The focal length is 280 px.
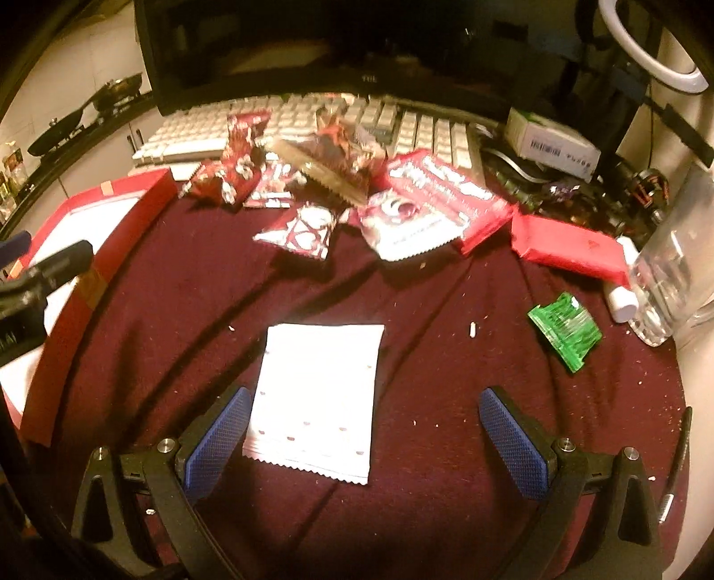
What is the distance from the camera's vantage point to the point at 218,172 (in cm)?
18.2

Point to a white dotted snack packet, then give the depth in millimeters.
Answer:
[317,397], 112 millimeters

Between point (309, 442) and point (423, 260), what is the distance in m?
0.12

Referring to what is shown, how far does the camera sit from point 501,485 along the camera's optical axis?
3.65 inches

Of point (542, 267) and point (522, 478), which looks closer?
point (522, 478)

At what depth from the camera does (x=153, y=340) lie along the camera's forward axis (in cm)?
12.4

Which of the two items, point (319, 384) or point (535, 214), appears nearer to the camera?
point (319, 384)

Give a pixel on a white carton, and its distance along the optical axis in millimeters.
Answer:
(554, 141), 194 millimeters

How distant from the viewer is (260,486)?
91 millimetres

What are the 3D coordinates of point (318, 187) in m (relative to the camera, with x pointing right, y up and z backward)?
(-0.031, 0.082, -0.174)

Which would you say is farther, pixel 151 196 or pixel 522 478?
pixel 151 196

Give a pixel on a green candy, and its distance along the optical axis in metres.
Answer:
(565, 330), 0.124 metres

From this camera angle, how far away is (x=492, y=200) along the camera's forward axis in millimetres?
171

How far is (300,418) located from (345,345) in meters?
0.04

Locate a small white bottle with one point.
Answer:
(623, 304)

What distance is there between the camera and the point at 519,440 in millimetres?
72

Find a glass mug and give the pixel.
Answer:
(674, 263)

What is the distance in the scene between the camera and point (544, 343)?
13.5 cm

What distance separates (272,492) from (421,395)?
7.9 centimetres

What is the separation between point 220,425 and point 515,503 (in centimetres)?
12.8

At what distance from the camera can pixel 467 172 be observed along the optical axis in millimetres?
213

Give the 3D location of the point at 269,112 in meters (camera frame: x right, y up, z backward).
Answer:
(-0.089, 0.183, -0.200)
